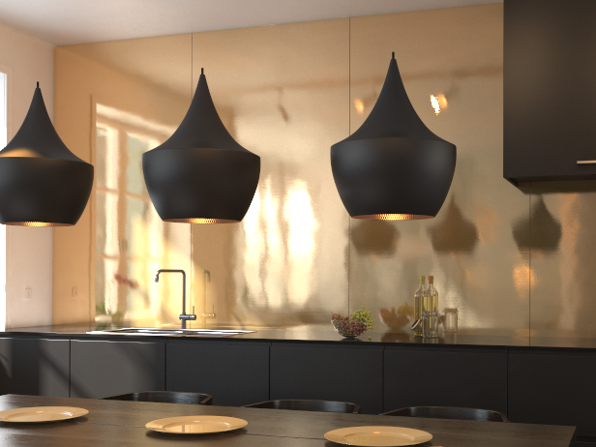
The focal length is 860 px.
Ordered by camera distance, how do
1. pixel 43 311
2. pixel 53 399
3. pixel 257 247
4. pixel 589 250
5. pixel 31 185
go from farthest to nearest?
pixel 43 311, pixel 257 247, pixel 589 250, pixel 53 399, pixel 31 185

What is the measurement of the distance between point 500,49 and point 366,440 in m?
2.87

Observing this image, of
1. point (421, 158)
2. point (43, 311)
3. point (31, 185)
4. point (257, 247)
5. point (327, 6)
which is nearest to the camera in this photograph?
point (421, 158)

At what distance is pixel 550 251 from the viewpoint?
15.4ft

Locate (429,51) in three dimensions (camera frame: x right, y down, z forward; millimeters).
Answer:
(769, -1003, 5035)

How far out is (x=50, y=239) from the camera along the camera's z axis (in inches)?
233

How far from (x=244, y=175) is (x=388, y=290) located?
229 cm

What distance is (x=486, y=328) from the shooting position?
189 inches

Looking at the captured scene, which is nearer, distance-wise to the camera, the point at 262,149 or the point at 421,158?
the point at 421,158

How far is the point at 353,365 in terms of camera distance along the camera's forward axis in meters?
4.36

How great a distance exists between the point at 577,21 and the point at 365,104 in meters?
1.37

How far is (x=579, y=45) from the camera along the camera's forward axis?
4.26 metres

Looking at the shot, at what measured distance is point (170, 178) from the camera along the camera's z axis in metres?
2.88

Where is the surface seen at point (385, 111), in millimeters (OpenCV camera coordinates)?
(280, -354, 2733)

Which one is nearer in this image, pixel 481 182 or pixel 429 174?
pixel 429 174

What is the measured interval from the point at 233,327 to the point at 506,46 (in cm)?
237

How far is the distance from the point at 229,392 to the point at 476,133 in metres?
2.02

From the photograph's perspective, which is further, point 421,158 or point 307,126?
point 307,126

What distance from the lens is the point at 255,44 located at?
546 centimetres

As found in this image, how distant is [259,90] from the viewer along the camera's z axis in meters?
5.43

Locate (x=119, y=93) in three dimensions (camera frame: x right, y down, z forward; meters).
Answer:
(-1.18, -0.86, 5.81)

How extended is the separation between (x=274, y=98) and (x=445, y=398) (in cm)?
222

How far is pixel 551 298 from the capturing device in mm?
4679
